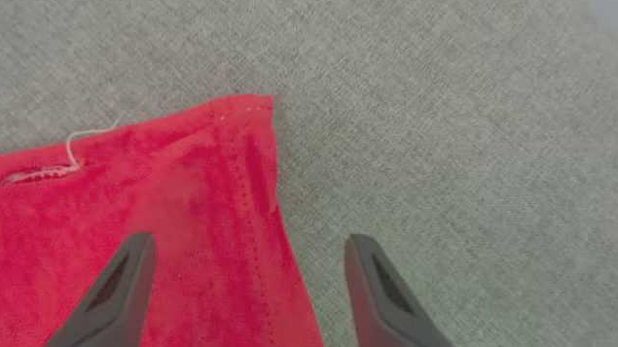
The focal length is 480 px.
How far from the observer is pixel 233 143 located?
14.9 centimetres

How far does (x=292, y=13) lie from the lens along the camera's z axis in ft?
0.55

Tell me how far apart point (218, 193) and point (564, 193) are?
0.12 meters

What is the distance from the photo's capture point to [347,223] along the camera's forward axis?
0.16 meters

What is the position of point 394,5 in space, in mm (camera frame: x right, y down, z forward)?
(31, -62, 179)

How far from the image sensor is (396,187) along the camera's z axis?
16.4 cm

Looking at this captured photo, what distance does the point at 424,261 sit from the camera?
16.0 cm

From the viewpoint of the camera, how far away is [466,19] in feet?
0.61

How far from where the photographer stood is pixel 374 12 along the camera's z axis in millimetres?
176

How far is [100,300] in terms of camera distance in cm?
8.4

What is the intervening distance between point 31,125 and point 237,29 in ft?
0.24

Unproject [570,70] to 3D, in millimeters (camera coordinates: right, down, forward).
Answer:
(99, -40, 194)

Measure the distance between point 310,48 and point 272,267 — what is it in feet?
0.25

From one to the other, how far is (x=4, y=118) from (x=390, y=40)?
133 millimetres

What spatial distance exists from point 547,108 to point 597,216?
0.138 ft

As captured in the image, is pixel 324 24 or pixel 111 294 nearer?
pixel 111 294

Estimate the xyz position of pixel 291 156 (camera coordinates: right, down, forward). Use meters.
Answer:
(-0.006, -0.006, 0.158)

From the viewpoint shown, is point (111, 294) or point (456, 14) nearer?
point (111, 294)

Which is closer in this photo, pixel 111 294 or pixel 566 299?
pixel 111 294

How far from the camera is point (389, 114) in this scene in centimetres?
16.9

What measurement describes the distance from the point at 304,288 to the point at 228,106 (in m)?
0.06
